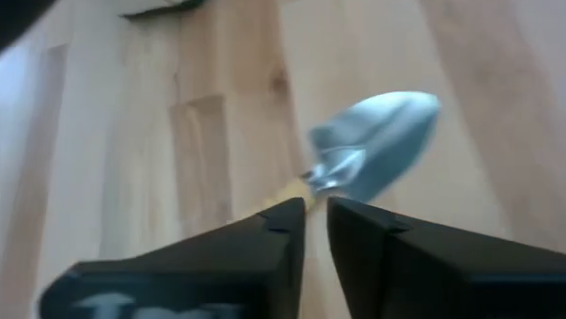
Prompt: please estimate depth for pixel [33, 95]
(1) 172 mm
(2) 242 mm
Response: (2)

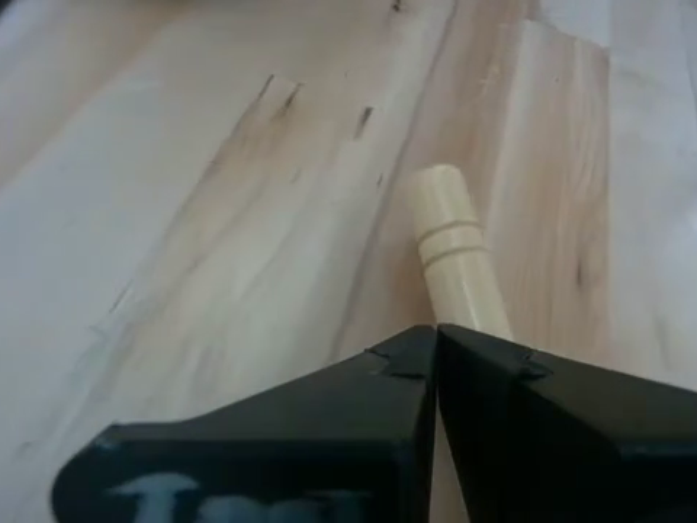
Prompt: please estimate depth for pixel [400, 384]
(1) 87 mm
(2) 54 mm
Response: (2)

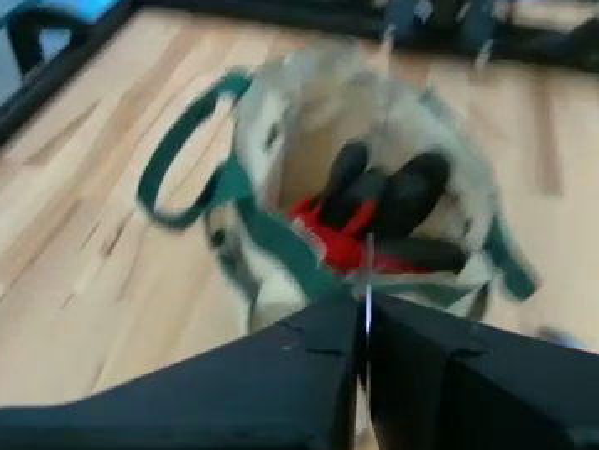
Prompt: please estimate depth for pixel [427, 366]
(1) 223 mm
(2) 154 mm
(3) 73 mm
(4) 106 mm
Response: (3)

